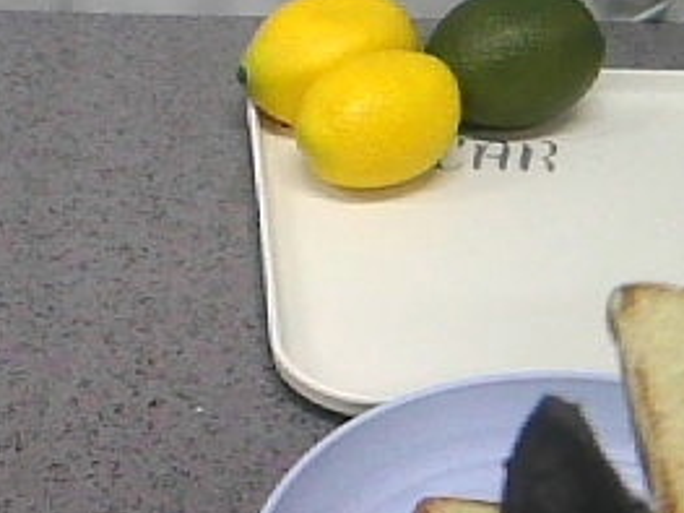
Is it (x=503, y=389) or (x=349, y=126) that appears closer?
(x=503, y=389)

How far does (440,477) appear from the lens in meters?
0.406

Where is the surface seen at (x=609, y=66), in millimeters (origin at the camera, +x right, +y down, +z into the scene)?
(143, -103, 722)

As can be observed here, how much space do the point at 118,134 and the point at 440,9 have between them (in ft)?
0.808

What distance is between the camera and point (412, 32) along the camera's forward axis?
1.977ft

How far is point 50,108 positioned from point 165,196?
0.102m

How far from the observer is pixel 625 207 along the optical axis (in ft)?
1.913

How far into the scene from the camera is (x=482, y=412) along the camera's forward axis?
1.367 feet

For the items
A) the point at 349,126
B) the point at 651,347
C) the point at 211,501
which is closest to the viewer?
the point at 651,347

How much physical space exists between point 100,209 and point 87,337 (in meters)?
0.091

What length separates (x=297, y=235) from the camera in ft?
1.766

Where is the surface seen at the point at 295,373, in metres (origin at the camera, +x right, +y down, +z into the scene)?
(-0.016, 0.040, 0.439)

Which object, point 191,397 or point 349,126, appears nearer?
point 191,397

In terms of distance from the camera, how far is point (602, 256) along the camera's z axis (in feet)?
1.790

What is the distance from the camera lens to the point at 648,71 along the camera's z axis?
686 millimetres

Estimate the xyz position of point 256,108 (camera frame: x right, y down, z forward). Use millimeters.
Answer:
(-41, -72, 618)

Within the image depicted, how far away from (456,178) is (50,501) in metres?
0.268

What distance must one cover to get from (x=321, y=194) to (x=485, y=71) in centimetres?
9.7

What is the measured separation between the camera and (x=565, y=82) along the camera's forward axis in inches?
23.95

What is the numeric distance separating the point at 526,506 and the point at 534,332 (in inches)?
15.37

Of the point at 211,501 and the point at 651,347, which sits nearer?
the point at 651,347

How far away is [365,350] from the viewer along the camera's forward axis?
476mm

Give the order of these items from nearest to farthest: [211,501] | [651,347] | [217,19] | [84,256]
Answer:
1. [651,347]
2. [211,501]
3. [84,256]
4. [217,19]
